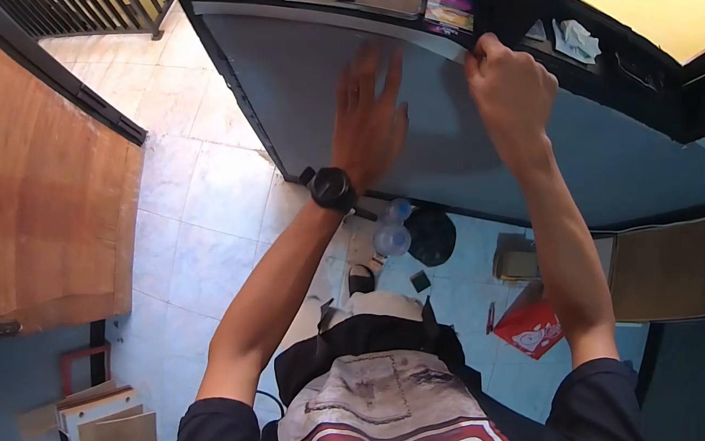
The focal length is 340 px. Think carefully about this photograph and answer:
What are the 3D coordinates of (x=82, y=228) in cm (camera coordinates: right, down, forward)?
(-108.1, 6.5, 101.5)

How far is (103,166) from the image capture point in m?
1.101

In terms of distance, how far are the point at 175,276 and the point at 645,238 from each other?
1980 millimetres

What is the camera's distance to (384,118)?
39.0cm

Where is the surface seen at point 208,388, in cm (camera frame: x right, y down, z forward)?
(-17.0, 20.0, 33.2)

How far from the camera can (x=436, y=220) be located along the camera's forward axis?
1402 mm

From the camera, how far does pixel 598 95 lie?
376 mm

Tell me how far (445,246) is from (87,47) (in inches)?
98.68

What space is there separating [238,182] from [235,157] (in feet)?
0.416

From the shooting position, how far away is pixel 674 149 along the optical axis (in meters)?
0.395

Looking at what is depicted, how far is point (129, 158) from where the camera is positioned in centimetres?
130.1

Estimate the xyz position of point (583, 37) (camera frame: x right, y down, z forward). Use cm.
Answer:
(30.3, -23.4, 31.2)

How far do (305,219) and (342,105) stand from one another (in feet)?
0.485

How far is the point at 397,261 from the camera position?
142.9cm

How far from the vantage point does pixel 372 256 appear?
1426 millimetres

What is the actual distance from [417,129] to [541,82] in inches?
15.73

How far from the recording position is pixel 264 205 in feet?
4.801

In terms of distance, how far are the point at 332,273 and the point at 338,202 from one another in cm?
104.8
